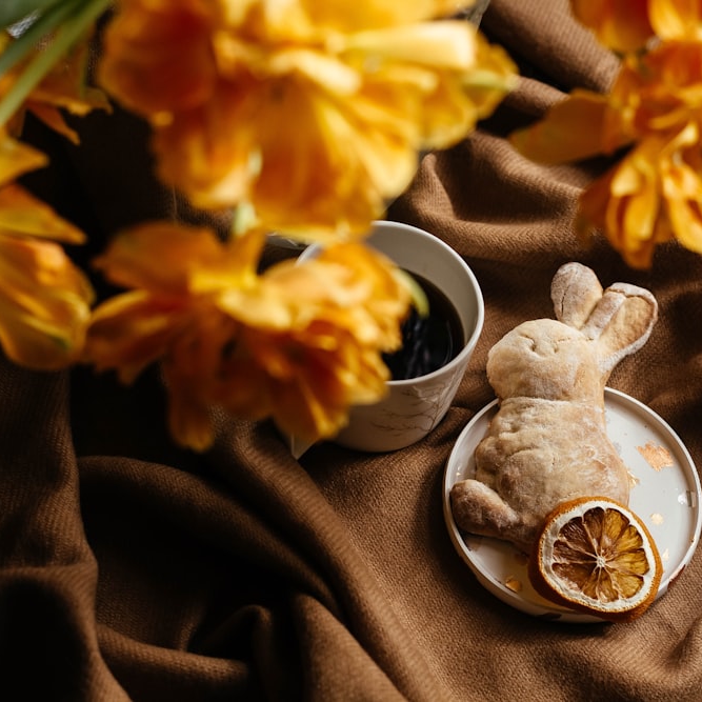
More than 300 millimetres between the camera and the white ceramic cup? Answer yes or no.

yes

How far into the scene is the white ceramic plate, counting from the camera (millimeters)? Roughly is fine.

786 millimetres

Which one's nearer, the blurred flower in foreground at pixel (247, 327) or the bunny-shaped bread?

the blurred flower in foreground

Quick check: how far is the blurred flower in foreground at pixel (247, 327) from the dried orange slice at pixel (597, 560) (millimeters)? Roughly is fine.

305 millimetres

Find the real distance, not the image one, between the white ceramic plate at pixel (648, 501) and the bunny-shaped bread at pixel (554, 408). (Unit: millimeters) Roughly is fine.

74 millimetres

